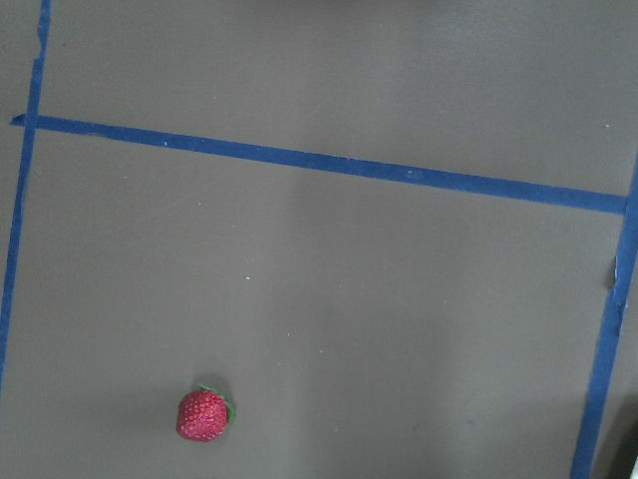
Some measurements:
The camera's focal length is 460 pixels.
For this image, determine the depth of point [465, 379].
~27.0 cm

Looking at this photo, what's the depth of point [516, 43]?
~25.9 cm

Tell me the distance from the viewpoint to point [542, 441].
~26.1 cm

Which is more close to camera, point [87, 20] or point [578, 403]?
Point [578, 403]

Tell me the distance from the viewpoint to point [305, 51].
~28.7 cm

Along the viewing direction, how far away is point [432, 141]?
~27.1 cm

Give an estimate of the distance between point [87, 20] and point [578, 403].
~40.0 cm

